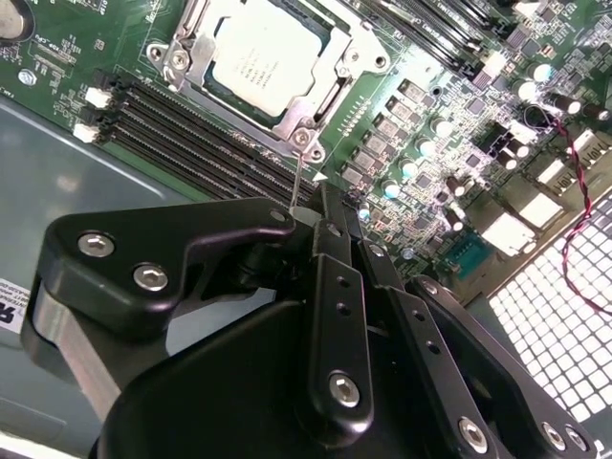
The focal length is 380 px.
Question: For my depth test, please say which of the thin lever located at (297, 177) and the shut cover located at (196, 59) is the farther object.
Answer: The thin lever

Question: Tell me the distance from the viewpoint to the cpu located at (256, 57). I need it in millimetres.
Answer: 176 millimetres

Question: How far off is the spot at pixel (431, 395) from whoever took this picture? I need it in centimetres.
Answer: 7.1 centimetres

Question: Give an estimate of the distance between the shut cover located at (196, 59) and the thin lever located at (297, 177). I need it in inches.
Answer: 3.0 inches

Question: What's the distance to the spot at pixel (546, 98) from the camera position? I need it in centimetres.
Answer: 18.8 centimetres

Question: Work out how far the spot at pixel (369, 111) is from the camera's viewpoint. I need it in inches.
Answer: 7.6 inches

